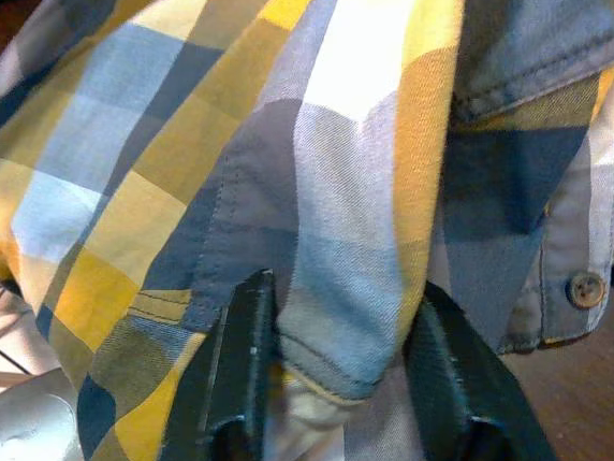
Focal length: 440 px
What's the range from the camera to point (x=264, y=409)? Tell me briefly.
From the viewpoint of this photo, point (x=264, y=409) is 0.077 meters away.
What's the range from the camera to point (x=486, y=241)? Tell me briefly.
From the viewpoint of this photo, point (x=486, y=241) is 0.119 meters away.
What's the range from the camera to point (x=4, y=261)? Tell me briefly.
From the viewpoint of this photo, point (x=4, y=261) is 0.163 meters away.
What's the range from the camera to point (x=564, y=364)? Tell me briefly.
From the viewpoint of this photo, point (x=564, y=364) is 0.135 meters away.
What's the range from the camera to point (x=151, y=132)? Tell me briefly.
From the viewpoint of this photo, point (x=151, y=132) is 0.151 meters away.
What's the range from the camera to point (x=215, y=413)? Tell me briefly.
From the viewpoint of this photo, point (x=215, y=413) is 0.071 meters away.
